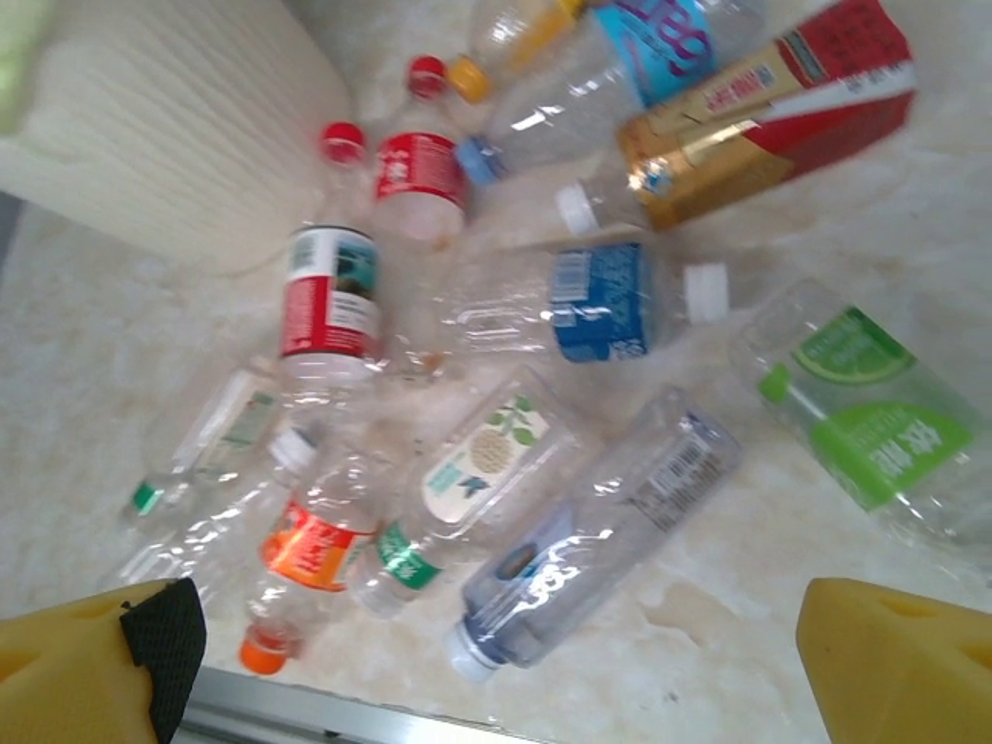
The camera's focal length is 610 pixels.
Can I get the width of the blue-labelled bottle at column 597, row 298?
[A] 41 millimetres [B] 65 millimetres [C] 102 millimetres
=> B
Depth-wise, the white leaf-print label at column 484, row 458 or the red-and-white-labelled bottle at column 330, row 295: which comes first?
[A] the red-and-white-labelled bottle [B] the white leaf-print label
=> B
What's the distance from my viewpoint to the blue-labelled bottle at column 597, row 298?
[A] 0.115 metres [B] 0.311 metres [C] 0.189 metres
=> B
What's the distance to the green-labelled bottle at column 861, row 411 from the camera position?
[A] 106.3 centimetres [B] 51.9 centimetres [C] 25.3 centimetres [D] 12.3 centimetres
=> C
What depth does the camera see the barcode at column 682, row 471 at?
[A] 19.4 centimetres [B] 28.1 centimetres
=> B
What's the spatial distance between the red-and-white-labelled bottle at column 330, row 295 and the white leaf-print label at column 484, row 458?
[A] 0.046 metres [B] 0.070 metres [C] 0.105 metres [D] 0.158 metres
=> D
